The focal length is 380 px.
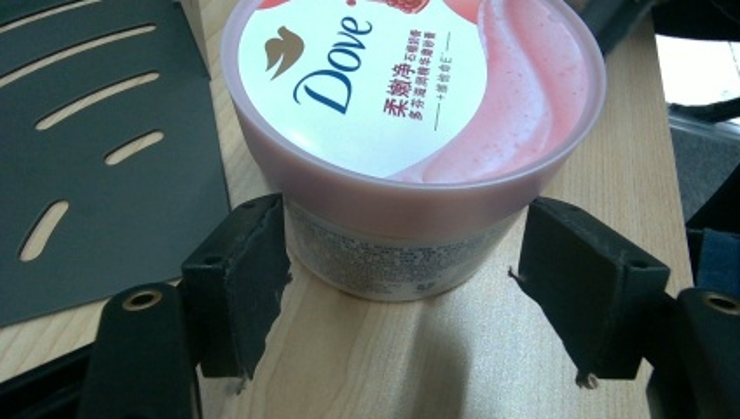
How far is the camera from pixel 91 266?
13.3 centimetres

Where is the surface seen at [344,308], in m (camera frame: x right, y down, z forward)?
(-0.009, 0.034, 0.131)

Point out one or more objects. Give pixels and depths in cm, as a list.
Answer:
- jar (411,131): 7.9 cm

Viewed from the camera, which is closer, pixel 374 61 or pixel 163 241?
pixel 374 61

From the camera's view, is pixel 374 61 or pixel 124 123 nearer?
pixel 374 61

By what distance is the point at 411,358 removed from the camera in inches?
4.84

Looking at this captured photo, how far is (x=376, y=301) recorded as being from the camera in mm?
132

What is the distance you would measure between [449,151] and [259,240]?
46 mm

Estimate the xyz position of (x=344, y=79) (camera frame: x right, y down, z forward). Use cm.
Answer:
(-0.6, -2.9, 8.3)

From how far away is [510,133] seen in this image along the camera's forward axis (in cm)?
8.9

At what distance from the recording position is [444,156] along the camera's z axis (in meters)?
0.085

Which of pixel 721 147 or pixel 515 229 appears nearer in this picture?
pixel 515 229

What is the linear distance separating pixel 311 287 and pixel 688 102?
54.82 inches

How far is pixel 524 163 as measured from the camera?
0.085 metres

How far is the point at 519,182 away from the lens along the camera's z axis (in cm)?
8.4

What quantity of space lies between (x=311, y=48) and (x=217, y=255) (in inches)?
2.00

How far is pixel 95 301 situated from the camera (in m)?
0.128
